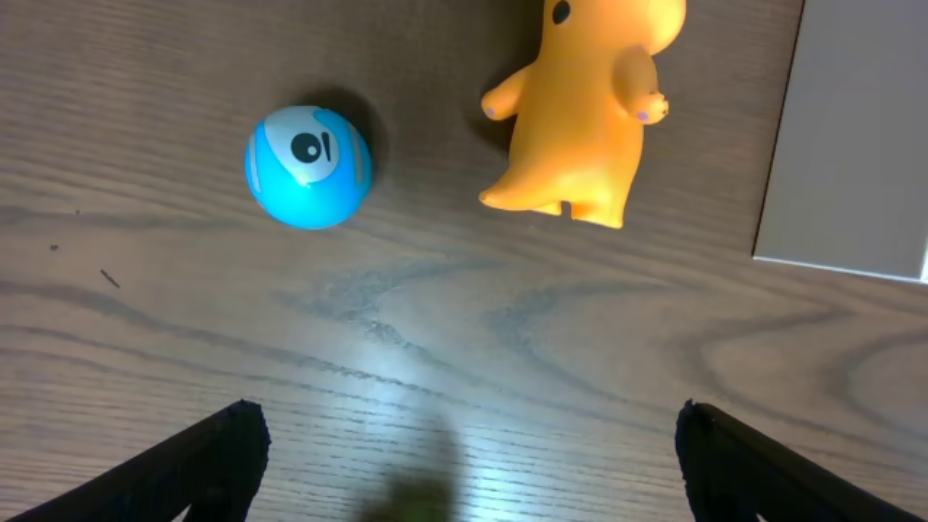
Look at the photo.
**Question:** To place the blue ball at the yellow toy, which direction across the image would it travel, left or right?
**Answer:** right

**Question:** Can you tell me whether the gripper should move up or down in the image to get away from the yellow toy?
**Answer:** down

